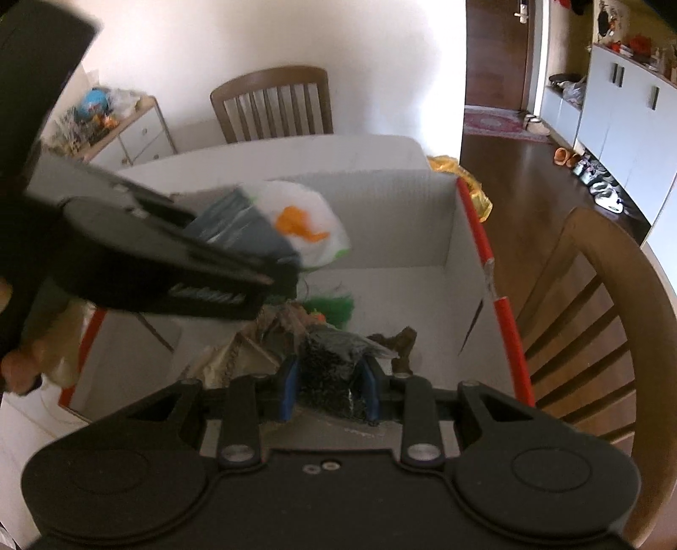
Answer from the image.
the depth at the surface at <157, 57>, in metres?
0.887 metres
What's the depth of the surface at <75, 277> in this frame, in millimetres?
68 millimetres
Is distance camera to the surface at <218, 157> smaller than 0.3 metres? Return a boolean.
false
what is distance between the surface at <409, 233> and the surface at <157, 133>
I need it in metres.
1.335 metres
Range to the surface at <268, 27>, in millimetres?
835 millimetres
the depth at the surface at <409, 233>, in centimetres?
28.0 centimetres
